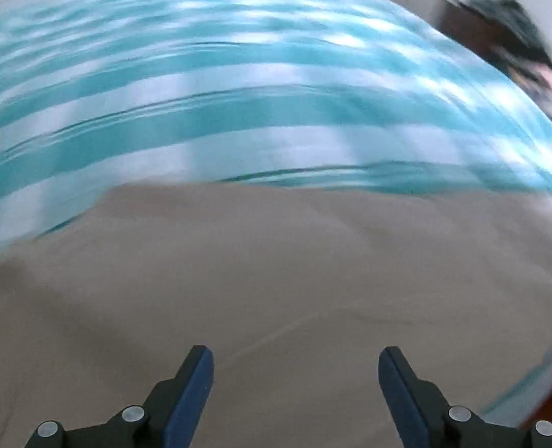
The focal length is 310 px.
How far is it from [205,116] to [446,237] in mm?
305

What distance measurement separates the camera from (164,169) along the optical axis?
0.312 metres

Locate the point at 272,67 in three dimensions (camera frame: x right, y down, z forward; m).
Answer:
(-0.008, -0.250, 0.456)

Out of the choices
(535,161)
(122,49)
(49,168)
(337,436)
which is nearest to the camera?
(337,436)

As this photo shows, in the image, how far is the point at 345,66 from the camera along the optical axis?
1.614 feet

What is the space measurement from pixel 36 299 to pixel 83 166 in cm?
17.9

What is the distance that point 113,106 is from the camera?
1.249 feet

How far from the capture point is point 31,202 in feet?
0.916

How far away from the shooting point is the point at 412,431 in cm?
6.8

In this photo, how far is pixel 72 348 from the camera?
0.578 feet

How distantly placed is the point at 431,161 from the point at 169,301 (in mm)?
337

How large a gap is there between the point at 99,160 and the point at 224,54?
290 mm

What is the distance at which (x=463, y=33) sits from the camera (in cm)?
140.0

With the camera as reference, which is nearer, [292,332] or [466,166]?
[292,332]

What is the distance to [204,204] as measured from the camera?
0.277 metres

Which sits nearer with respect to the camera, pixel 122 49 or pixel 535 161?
pixel 535 161

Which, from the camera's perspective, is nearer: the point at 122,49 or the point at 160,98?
the point at 160,98

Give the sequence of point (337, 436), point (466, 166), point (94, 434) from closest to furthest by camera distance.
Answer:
point (94, 434)
point (337, 436)
point (466, 166)

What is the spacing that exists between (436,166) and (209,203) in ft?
0.898

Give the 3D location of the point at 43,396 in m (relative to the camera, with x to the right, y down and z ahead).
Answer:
(-0.164, 0.109, 0.147)

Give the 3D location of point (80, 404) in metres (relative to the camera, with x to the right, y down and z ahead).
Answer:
(-0.134, 0.112, 0.152)

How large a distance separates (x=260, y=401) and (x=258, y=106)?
0.338m

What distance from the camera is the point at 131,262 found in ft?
0.760
